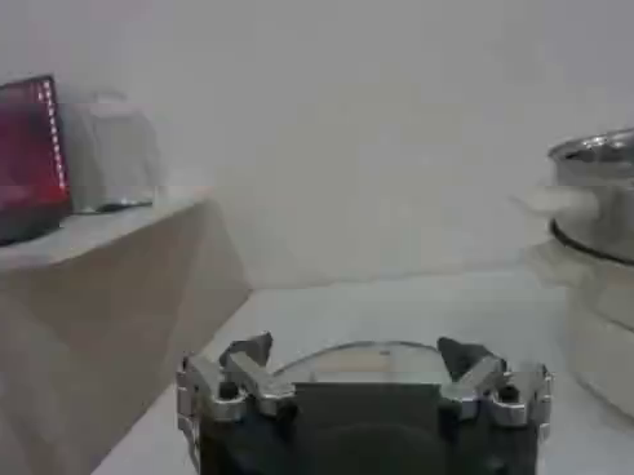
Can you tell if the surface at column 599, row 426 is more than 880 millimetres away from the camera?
no
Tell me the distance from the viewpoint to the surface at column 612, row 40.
I'd say 586 millimetres.
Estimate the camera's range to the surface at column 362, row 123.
Estimated at 718 millimetres.
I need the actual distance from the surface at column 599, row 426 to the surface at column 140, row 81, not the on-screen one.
Straight line: 851 millimetres.
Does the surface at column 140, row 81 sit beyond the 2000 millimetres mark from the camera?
no
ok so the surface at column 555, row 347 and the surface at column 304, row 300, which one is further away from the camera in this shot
It would be the surface at column 304, row 300.
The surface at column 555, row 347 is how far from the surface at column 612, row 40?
~448 millimetres
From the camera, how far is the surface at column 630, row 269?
About 295 millimetres.
